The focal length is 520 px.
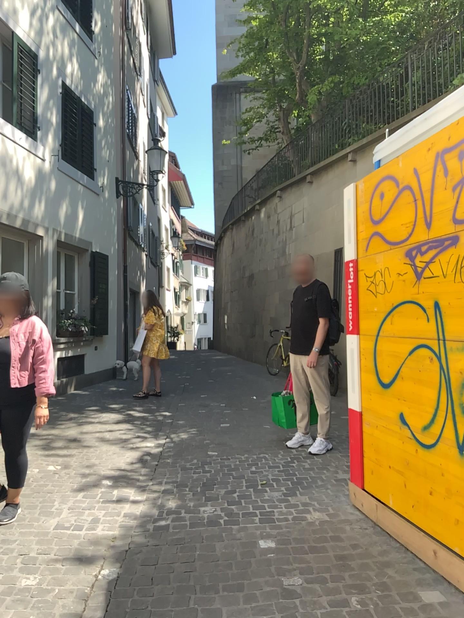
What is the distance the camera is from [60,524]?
3.27 m

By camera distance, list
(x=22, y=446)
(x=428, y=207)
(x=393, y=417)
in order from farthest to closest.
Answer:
(x=22, y=446), (x=393, y=417), (x=428, y=207)

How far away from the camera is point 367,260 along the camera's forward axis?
10.8 feet

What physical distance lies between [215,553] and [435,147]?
2.40 metres

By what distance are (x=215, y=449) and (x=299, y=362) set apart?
116 cm

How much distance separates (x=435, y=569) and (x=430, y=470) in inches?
18.1

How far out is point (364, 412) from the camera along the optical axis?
132 inches

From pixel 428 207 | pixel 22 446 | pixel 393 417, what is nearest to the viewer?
pixel 428 207

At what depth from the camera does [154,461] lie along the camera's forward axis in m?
4.62

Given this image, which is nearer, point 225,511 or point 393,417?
point 393,417

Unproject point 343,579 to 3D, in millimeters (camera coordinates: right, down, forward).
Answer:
(536, 1326, 2520)

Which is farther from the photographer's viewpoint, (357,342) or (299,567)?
(357,342)

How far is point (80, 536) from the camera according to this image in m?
3.10

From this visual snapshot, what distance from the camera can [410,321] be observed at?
2781 mm

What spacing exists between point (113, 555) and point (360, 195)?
2.61 m

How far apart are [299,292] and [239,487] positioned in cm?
194

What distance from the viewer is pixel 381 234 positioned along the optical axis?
3.09 meters

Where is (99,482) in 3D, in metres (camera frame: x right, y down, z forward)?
(-1.05, 1.37, 4.04)

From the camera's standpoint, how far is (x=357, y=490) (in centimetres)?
339

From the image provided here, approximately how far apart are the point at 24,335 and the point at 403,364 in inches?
90.6

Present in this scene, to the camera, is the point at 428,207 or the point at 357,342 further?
the point at 357,342

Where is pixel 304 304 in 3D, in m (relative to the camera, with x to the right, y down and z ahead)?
(0.68, -0.03, 4.90)

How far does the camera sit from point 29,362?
326 cm
